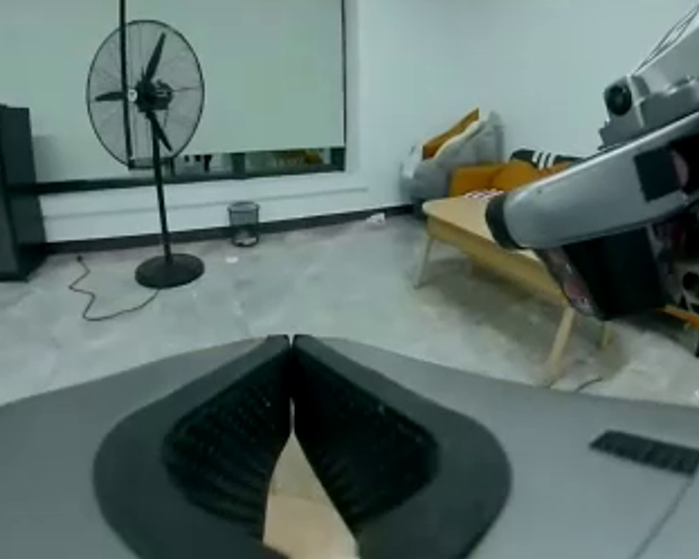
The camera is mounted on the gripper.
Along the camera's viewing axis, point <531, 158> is 238 cm out.
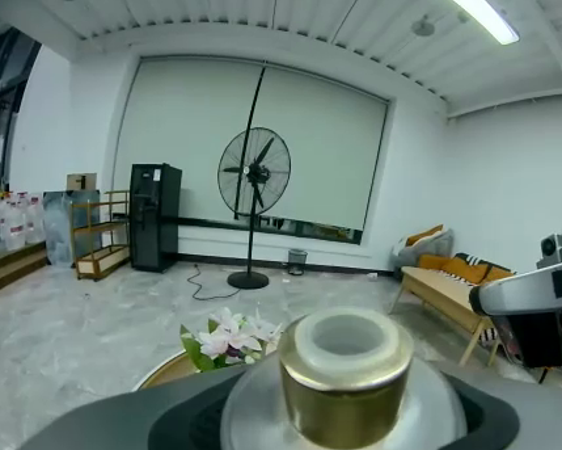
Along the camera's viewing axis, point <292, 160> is 260 cm out.
